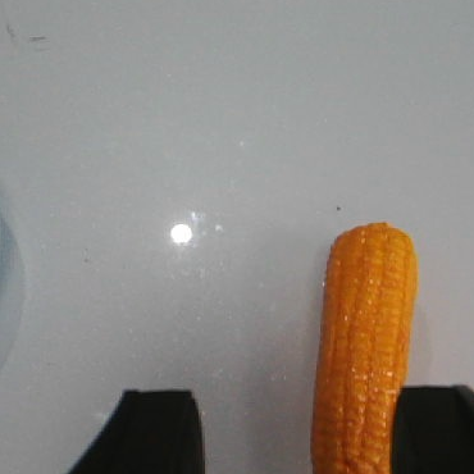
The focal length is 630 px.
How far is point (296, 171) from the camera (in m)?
0.37
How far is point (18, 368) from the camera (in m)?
0.32
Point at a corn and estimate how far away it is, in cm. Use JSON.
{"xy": [372, 260], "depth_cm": 29.0}
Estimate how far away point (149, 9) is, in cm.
43.5
